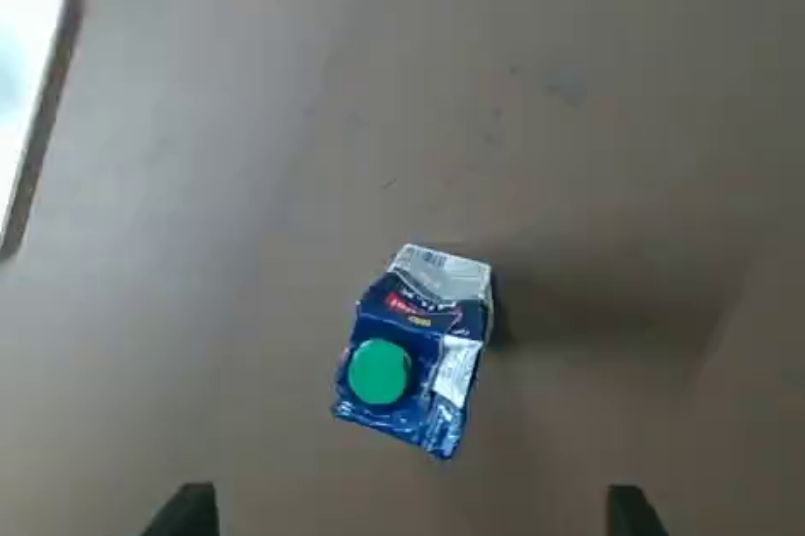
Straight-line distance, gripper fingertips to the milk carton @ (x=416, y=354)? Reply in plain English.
The milk carton lies roughly 0.188 meters from the fingertips.
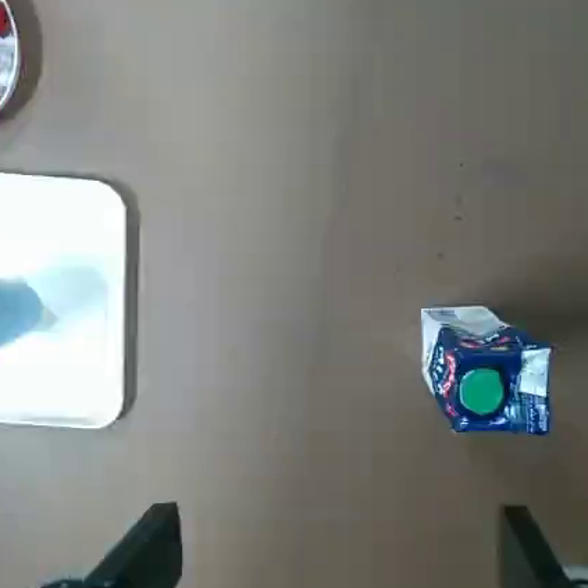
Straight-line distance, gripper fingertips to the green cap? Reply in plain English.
The green cap lies roughly 0.265 meters from the fingertips.
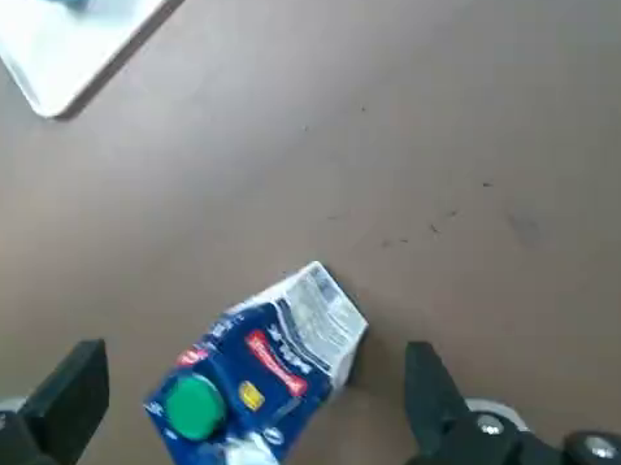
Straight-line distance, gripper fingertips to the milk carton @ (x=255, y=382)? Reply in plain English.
The milk carton lies roughly 0.139 meters from the fingertips.
